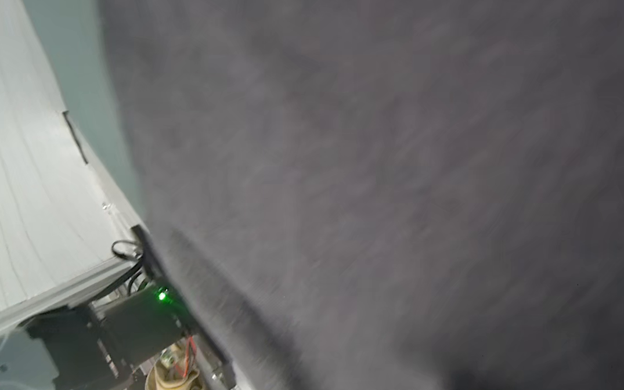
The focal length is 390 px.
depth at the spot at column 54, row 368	316 mm
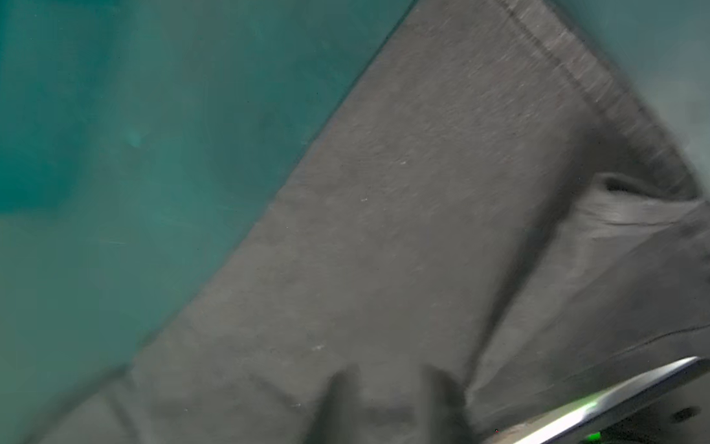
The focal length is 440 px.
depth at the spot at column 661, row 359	255 mm
